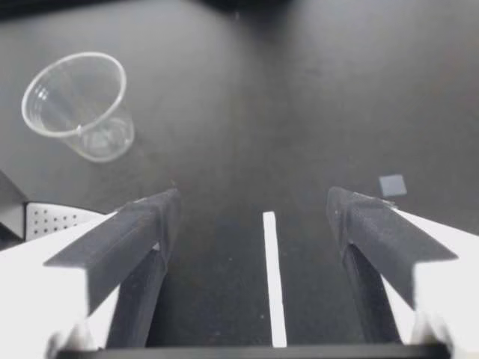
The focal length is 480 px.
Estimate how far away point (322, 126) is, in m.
0.434
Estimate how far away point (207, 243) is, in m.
0.392
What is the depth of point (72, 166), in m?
0.453
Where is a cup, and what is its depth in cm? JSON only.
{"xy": [78, 105], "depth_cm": 46.5}
